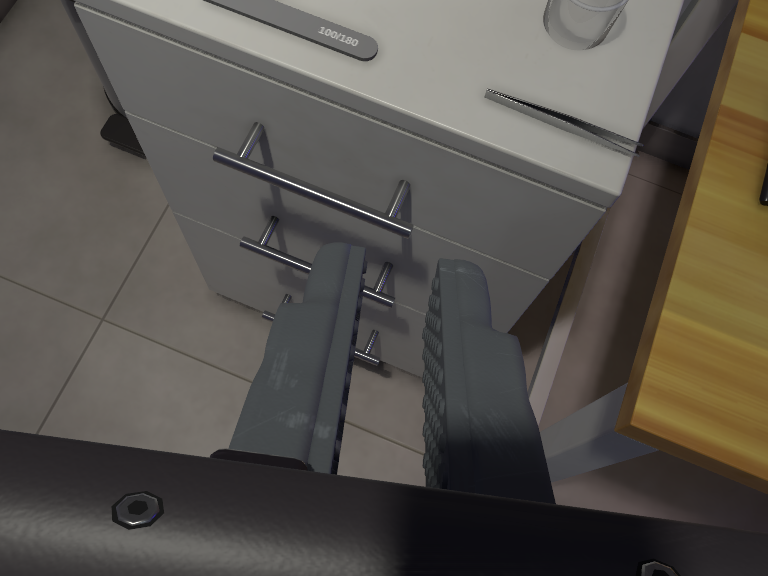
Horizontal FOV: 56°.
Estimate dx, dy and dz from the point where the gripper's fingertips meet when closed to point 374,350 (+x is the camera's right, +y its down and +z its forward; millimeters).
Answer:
(-17, 91, 911)

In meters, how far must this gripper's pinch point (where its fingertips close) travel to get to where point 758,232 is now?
0.342

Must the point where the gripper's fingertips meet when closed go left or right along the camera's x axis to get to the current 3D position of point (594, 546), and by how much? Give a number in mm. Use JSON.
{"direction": "right", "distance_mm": 18}

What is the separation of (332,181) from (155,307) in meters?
0.629

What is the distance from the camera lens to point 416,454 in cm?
111.0

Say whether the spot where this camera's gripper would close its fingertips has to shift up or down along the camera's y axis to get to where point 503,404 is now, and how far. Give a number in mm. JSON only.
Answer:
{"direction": "down", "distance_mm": 17}

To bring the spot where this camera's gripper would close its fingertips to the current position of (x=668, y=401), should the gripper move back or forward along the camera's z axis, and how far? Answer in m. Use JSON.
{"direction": "forward", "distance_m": 0.225}

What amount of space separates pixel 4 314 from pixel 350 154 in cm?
81.3

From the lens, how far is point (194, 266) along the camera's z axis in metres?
1.188

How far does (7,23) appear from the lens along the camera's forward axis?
1.320 metres

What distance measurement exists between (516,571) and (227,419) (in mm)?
1084

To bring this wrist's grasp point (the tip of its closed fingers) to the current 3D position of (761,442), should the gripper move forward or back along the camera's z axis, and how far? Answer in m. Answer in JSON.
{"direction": "forward", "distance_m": 0.220}

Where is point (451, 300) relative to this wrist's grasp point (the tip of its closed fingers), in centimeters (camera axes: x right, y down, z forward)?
(1.0, 0.2, -2.2)

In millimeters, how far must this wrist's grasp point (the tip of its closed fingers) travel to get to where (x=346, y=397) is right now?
48

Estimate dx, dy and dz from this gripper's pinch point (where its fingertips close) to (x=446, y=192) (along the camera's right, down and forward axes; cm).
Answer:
(4.6, -7.6, 40.9)

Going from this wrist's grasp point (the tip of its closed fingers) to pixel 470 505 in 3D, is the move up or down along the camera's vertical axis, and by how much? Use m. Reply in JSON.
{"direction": "down", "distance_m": 0.022}

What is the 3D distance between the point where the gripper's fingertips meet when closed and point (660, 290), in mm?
304

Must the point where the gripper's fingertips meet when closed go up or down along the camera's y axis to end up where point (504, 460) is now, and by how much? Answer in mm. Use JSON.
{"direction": "down", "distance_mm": 23}

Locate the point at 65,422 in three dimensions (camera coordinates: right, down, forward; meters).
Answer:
(-0.477, 0.201, 1.092)

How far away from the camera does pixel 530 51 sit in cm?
52.0
